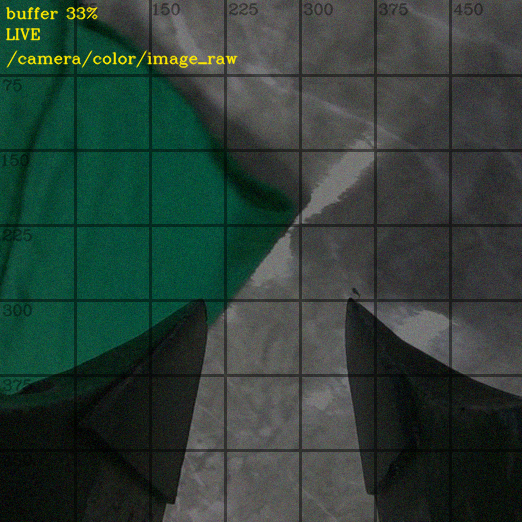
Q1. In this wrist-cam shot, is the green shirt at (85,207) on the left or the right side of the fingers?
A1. Left.

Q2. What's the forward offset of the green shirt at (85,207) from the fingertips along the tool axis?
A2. 2.8 inches.

